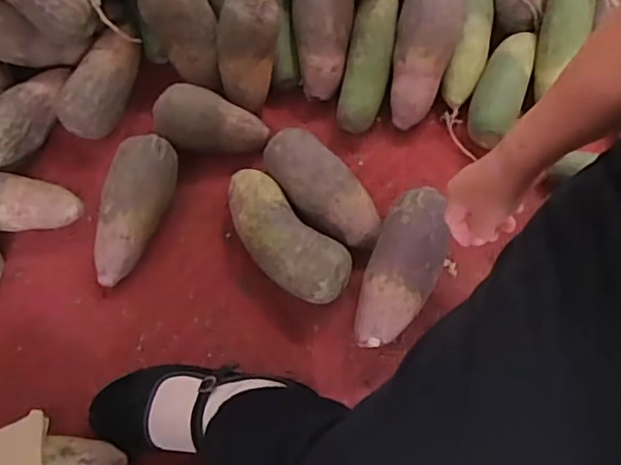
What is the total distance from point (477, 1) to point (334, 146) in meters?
0.27

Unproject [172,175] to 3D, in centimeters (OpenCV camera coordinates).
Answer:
(-16.5, -6.8, 67.0)

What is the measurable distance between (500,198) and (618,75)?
14.4 centimetres

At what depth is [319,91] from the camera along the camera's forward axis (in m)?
0.72

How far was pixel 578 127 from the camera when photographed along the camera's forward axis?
0.41 metres

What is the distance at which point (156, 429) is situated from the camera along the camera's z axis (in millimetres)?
562

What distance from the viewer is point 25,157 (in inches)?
27.69

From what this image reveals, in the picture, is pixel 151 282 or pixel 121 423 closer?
pixel 121 423

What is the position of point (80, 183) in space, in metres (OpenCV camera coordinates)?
(-0.285, -0.060, 0.696)

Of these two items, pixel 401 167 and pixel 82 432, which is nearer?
pixel 82 432

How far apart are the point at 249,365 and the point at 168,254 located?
169mm

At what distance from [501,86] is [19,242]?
62.3 centimetres

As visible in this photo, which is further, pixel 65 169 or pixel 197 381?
pixel 65 169

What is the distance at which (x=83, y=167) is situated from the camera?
0.70m

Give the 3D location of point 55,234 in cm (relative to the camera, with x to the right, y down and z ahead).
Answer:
(-31.2, 0.3, 68.6)

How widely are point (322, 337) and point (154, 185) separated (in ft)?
0.85

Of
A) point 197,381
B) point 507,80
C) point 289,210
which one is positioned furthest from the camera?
point 507,80

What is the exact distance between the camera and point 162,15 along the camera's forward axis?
2.262 feet

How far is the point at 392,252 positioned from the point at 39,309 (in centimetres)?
41.5

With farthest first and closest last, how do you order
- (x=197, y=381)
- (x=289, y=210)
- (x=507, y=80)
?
(x=507, y=80)
(x=289, y=210)
(x=197, y=381)

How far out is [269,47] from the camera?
2.203ft

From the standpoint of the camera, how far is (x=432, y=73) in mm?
692

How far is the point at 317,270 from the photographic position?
0.60 metres
